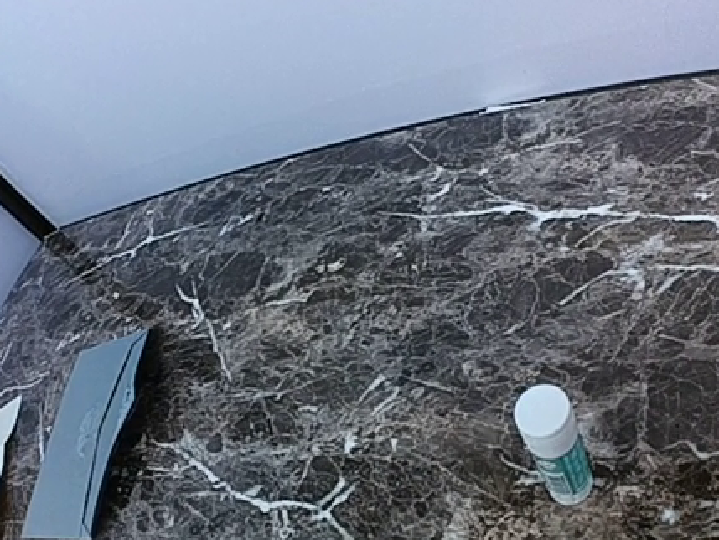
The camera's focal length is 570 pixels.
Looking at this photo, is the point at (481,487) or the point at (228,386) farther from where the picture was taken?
the point at (228,386)

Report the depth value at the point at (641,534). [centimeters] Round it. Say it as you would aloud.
twenty-four centimetres

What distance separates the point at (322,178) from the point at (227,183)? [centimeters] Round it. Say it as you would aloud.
fifteen centimetres

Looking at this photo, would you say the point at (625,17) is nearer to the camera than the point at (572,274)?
no

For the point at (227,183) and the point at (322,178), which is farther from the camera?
the point at (227,183)

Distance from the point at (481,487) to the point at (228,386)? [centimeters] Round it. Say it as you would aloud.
twenty-two centimetres

